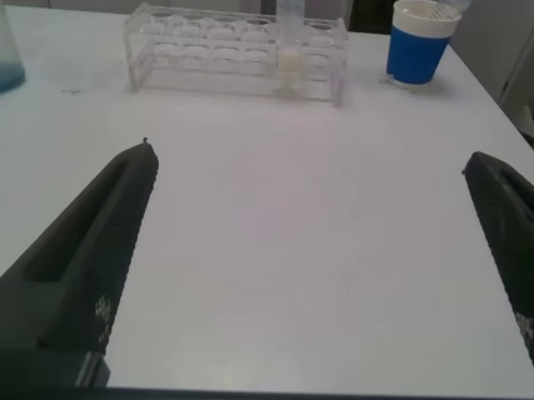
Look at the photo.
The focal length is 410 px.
the cup @ <420, 31> camera range: 45.4 cm
width of the cup @ <420, 31> in scene: 6.5 cm
